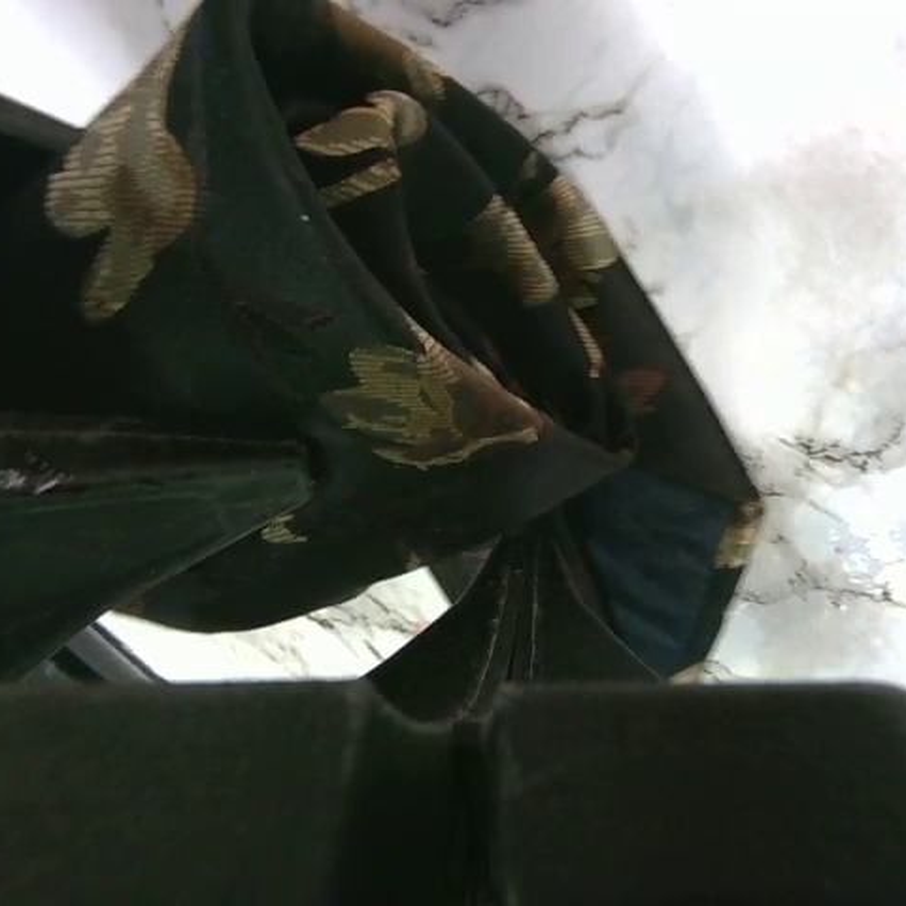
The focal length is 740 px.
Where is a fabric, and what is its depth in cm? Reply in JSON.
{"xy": [295, 240], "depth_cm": 6.7}
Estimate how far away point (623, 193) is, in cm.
13.4
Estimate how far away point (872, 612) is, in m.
0.15
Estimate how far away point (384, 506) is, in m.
0.10
